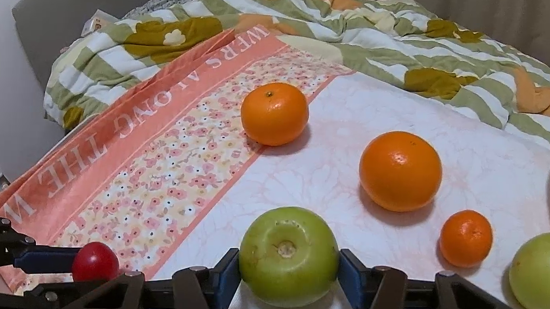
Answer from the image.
Q: If pixel size alone were used to judge real size, would that method overestimate or underestimate the small orange fruit at pixel (x=275, y=113) relative to the green apple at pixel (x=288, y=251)?
1) overestimate 2) underestimate
A: 2
Q: A robot ignoring depth compares the image sizes of the green apple and the small orange fruit at pixel (x=275, y=113). Would it overestimate or underestimate the true size of the green apple relative to the small orange fruit at pixel (x=275, y=113)?
1) overestimate 2) underestimate
A: 1
